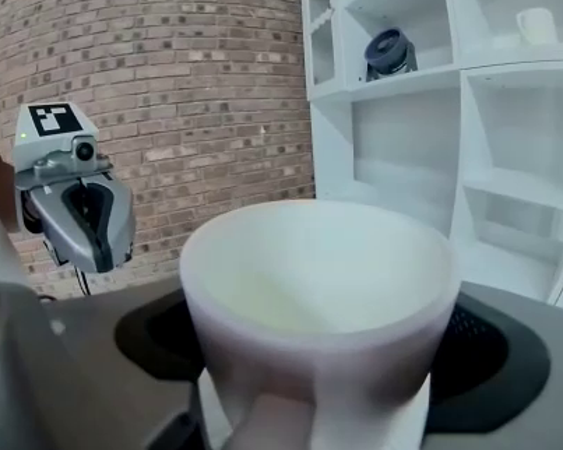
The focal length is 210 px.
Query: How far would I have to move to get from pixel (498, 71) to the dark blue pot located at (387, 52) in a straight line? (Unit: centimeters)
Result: Straight line: 36.1 centimeters.
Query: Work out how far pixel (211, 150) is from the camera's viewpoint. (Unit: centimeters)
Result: It's roughly 93.1 centimeters from the lens.
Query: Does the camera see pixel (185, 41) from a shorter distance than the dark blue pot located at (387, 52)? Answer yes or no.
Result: no
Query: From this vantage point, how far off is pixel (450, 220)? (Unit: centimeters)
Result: I'd estimate 64.0 centimeters.
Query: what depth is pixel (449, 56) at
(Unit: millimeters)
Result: Around 404 millimeters.
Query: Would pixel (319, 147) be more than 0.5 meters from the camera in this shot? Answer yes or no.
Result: yes
